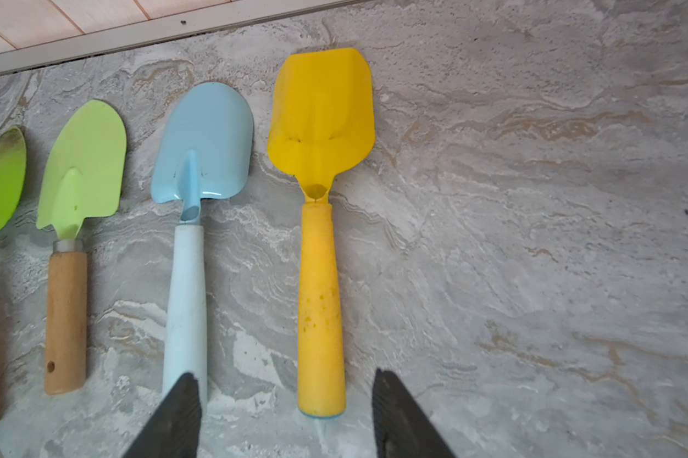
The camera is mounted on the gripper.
Which of the yellow shovel at [320, 139] or the light blue shovel at [207, 141] could be slid left, as the camera sees it, without getting any closer to the other?
Answer:
the light blue shovel
Would the light blue shovel at [207, 141] mostly fit inside a crop of the image's left half?
Answer:
yes
